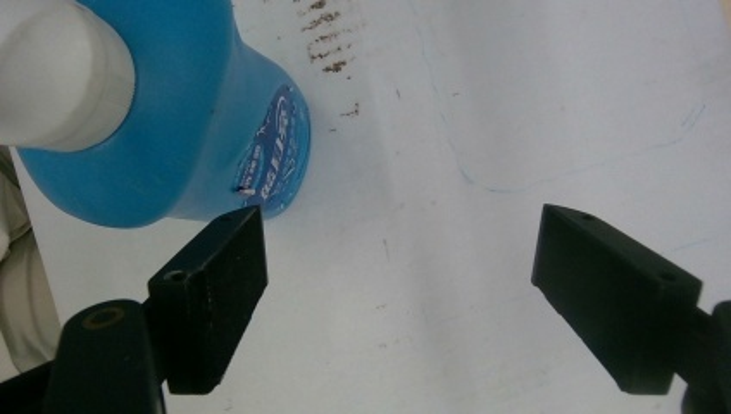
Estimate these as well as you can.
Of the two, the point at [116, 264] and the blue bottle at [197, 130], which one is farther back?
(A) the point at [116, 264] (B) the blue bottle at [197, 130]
(A)

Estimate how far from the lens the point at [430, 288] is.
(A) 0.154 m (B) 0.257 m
(B)

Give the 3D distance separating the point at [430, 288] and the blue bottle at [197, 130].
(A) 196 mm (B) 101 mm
(A)

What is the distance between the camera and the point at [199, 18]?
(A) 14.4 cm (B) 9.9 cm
(B)

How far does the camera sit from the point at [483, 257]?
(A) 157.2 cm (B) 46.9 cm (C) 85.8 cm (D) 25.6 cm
(D)

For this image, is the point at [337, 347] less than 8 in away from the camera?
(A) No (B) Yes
(A)

